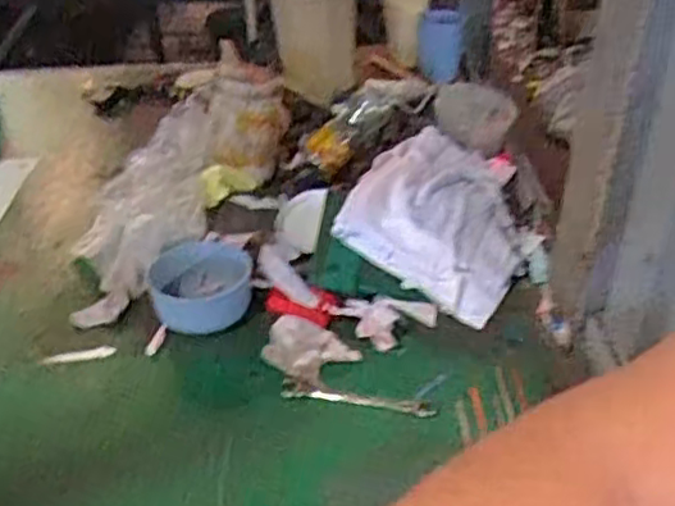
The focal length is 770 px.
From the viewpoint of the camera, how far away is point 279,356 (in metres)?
0.768

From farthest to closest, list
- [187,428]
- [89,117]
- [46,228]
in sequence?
[89,117] → [46,228] → [187,428]

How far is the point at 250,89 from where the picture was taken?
3.299 ft

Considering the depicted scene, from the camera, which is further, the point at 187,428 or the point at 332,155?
the point at 332,155

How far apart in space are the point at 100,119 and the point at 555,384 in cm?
91.3

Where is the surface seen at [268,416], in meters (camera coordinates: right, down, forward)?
(-0.065, 0.155, 0.725)

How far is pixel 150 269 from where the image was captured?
848 mm

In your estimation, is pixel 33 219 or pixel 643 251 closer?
pixel 643 251

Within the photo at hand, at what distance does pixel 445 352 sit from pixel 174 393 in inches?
10.58

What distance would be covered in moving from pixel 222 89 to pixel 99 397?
16.91 inches

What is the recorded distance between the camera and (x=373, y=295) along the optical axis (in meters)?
0.834

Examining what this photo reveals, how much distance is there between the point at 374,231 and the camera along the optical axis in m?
0.827

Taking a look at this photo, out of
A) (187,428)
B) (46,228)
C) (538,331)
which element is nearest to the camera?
(187,428)

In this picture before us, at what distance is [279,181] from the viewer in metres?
1.065

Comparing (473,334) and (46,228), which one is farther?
(46,228)

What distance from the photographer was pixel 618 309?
0.801m

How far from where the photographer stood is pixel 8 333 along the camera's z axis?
0.830 metres

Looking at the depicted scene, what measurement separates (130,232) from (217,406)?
266mm

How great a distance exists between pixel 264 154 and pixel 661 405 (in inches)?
30.32

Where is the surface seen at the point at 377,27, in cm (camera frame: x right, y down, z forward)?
(7.4, -41.9, 143.6)

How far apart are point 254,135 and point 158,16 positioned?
135.9cm

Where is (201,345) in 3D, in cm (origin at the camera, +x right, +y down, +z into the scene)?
(-13.9, 9.4, 78.7)

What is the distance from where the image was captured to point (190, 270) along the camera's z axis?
2.772 ft
